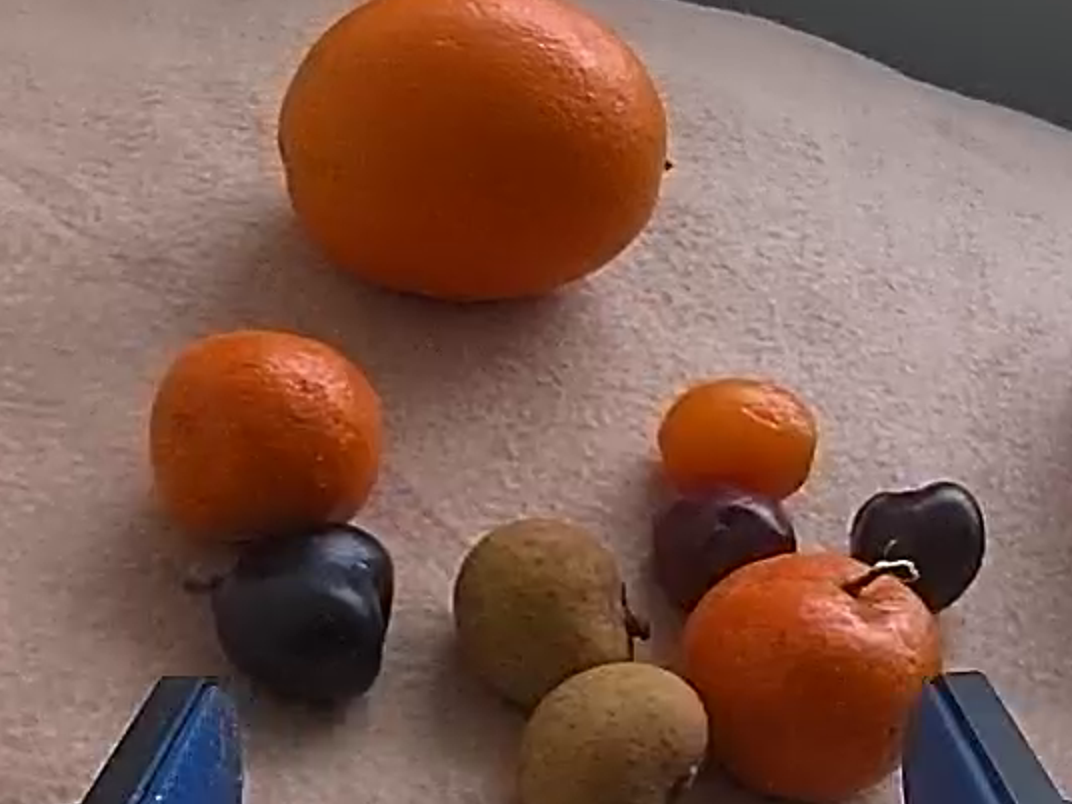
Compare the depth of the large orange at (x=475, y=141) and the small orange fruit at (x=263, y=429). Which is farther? large orange
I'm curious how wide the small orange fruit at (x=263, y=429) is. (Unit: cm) 3.6
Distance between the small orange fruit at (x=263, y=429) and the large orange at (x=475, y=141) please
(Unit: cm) 7.2
